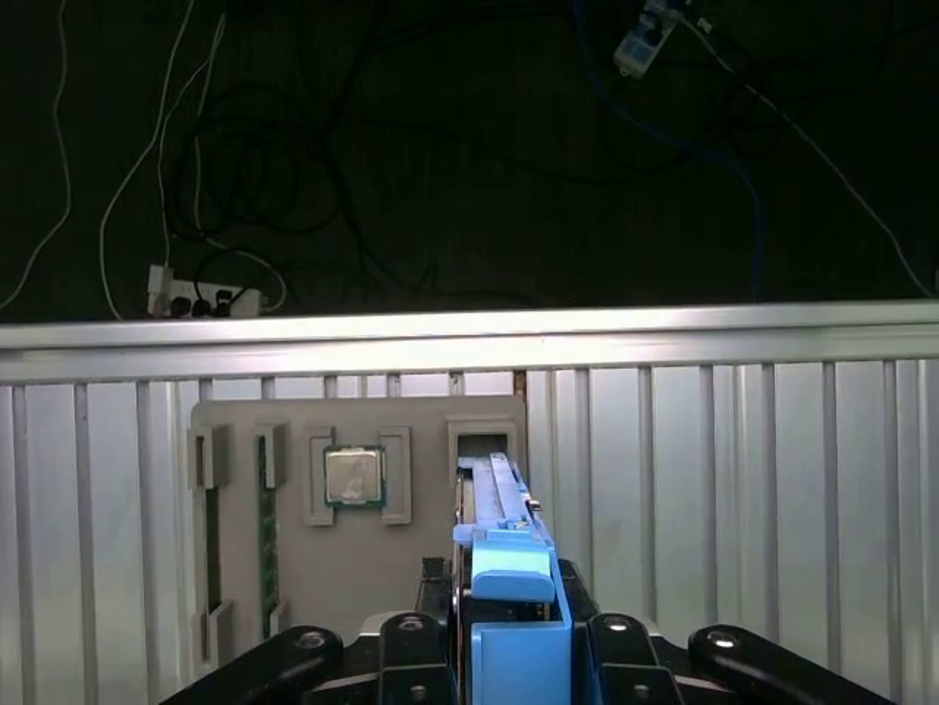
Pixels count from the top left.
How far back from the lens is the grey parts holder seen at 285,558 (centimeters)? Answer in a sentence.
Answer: In camera coordinates, the grey parts holder seen at 285,558 has a depth of 35.8 centimeters.
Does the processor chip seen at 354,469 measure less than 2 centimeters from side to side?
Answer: No.
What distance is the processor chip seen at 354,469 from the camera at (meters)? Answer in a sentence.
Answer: Measured from the camera, the processor chip seen at 354,469 is 0.346 meters away.
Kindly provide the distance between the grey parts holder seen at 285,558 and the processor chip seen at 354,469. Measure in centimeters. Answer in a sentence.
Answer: The distance from the grey parts holder seen at 285,558 to the processor chip seen at 354,469 is 7.5 centimeters.
